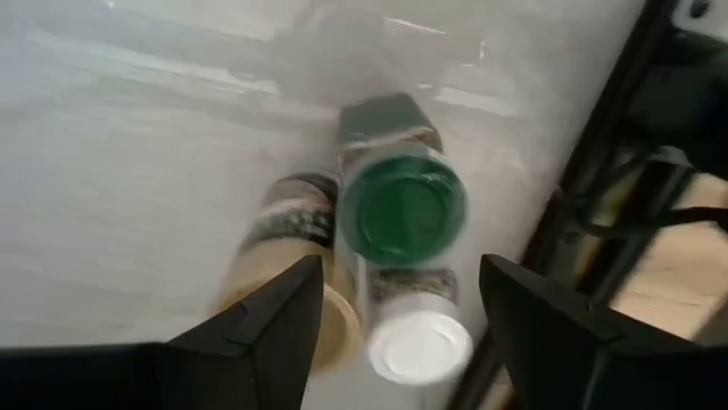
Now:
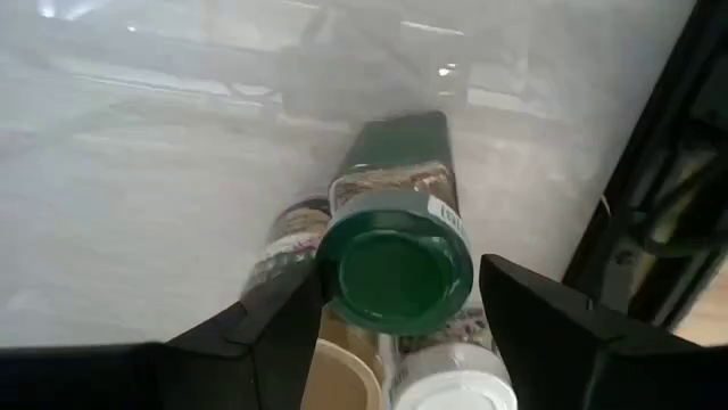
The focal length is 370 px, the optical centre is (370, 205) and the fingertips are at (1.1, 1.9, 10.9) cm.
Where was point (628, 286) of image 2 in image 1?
[575, 263]
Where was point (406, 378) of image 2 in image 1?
[380, 321]
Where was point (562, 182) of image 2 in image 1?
[522, 172]
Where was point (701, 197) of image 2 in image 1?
[637, 188]
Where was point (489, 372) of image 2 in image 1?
[449, 316]
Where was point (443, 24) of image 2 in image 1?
[426, 23]
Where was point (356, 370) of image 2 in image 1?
[340, 308]
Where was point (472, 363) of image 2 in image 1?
[436, 310]
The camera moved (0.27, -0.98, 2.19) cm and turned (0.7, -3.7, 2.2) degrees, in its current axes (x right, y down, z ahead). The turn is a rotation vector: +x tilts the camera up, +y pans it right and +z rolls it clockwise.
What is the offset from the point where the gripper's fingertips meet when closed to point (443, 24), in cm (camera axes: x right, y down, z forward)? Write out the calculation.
In image 1: (426, 23)
Lens distortion: small
With the camera's turn undone = (426, 23) rotated by (-0.7, 3.7, -2.2) degrees = (443, 24)
Shift in x = 443 - 443 = 0 px, too small to triangulate
Depth by eye: about 17.3 cm
Right of the camera = (x - centre x) * depth / focal length = (443 - 370) * 17.3 / 370 = 3.4 cm
Down from the camera = (y - centre y) * depth / focal length = (24 - 205) * 17.3 / 370 = -8.5 cm
Offset = (right, down, depth) - fingertips = (3.4, -8.5, 17.3) - (1.1, 1.9, 10.9) = (2.3, -10.4, 6.4) cm
Would closing now pinch that exact spot? no
